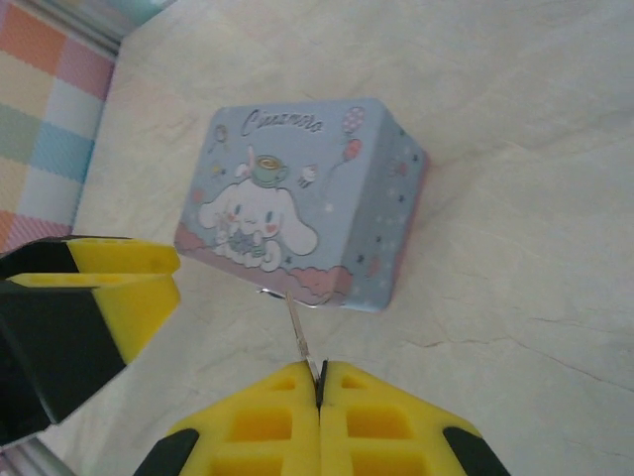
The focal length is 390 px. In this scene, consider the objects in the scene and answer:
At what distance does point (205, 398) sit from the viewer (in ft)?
1.21

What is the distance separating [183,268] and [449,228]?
0.990ft

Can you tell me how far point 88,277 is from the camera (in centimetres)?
16.8

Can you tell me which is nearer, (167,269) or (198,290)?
(167,269)

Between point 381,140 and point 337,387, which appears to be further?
point 381,140

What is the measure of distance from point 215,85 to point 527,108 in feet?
1.22

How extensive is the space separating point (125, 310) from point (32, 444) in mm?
607

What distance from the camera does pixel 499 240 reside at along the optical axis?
0.24m

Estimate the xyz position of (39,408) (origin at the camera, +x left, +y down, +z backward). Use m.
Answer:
(0.111, 0.069, -0.157)

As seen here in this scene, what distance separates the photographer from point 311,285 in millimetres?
227

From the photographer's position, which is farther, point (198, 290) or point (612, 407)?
point (198, 290)

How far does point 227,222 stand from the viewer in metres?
0.29

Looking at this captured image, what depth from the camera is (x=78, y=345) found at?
0.15 m

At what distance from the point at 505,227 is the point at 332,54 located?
236 millimetres

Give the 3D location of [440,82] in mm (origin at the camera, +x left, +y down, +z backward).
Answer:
(-96, -117, -290)

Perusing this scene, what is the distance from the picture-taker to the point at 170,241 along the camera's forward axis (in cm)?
47.1

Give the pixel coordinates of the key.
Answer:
(296, 332)

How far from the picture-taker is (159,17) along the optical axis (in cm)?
65.2
